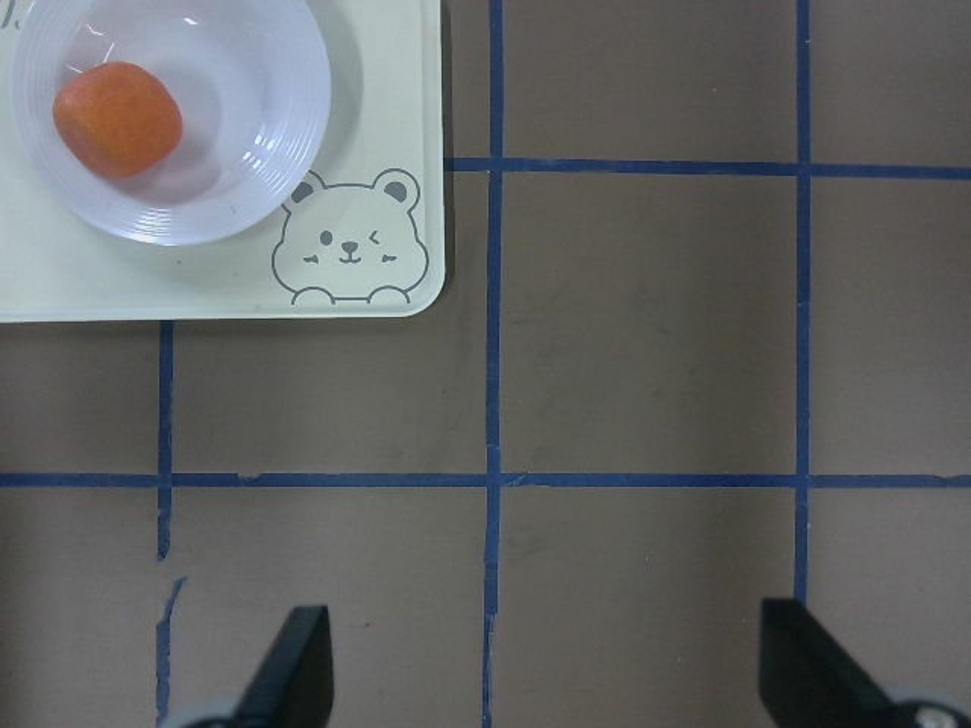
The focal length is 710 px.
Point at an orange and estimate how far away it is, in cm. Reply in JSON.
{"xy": [116, 114], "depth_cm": 46.1}
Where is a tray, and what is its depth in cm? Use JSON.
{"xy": [372, 185], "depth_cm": 53.2}
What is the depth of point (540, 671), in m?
0.541
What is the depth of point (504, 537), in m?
0.540
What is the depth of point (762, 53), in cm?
54.2
